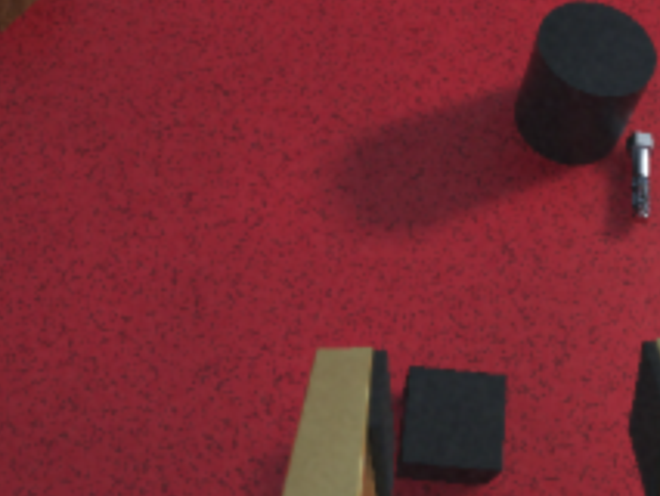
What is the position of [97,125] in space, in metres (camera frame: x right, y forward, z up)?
(-0.083, 0.276, 0.042)

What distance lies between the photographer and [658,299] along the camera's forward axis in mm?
245

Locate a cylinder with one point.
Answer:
(584, 82)

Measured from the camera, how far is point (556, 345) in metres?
0.239

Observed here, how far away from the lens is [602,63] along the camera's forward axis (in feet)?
0.771

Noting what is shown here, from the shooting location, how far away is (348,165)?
267 millimetres

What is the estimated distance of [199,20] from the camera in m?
0.296

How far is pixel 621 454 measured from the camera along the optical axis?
223 mm

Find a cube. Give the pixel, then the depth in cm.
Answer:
[450, 426], 20.3 cm

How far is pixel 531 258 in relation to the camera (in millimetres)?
252

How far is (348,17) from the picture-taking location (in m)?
0.296
